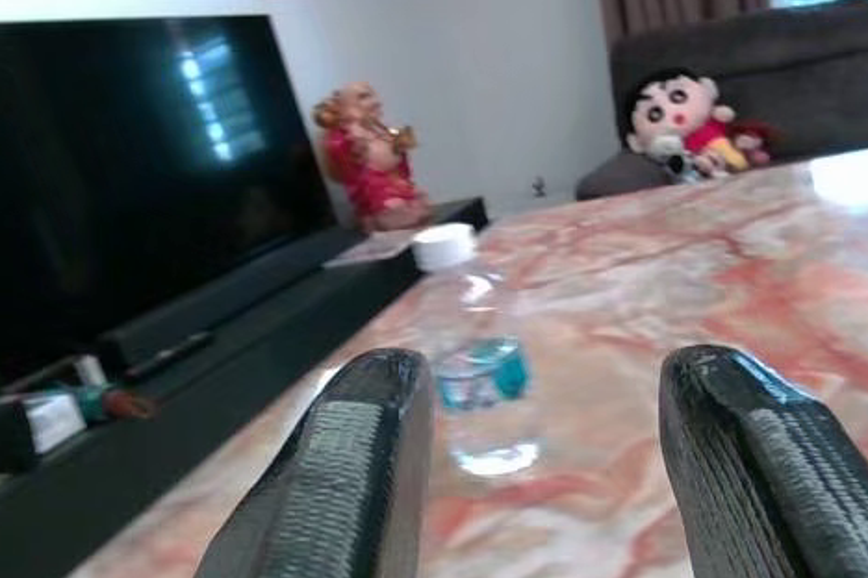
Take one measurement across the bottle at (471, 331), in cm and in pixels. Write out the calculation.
Actual size ≈ 13.9 cm
Edges: (447, 227), (504, 472)
Size in the image = √((504 − 447)² + (472 − 227)²) = 252 px
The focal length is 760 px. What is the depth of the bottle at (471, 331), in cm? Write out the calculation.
Distance = focal length × actual size / size in the image = 760 × 13.9 / 252 = 41.9 cm
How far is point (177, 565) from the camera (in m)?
0.421
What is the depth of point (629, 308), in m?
0.616
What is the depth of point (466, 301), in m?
0.397
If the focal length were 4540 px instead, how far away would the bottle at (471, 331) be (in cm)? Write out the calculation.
Distance = focal length × actual size / size in the image = 4540 × 13.9 / 252 = 250.4 cm
